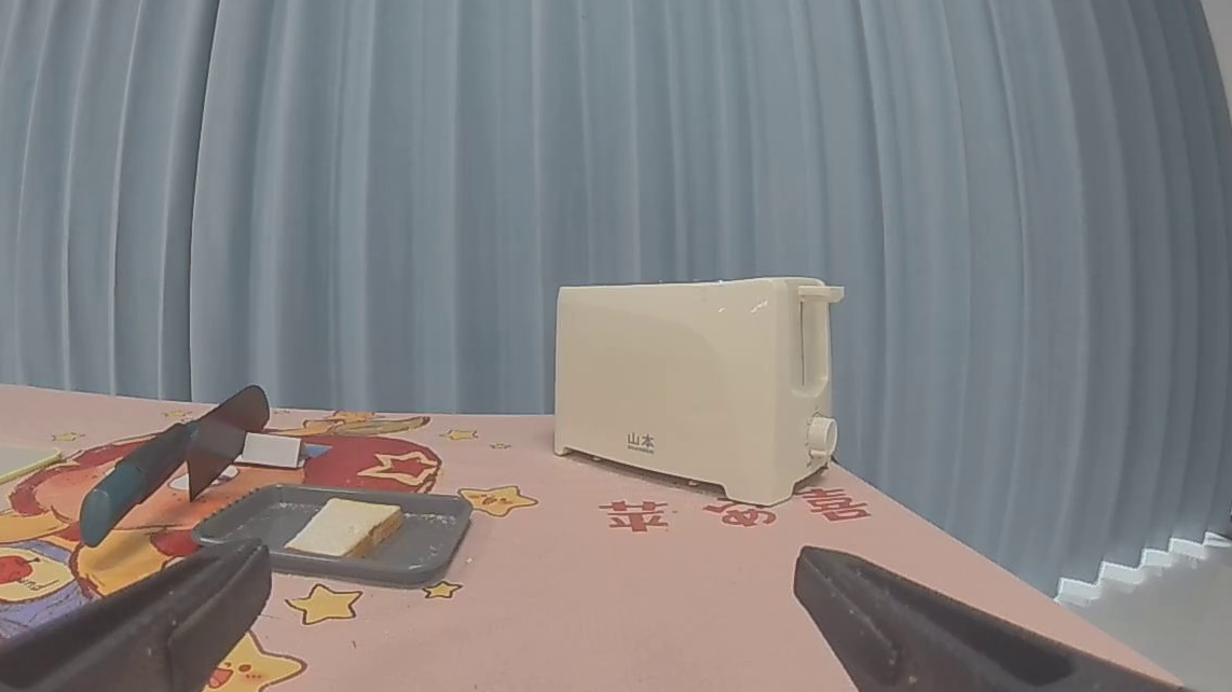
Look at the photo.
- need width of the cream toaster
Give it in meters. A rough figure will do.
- Probably around 0.15 meters.
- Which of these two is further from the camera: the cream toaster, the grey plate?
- The cream toaster, I'd say.
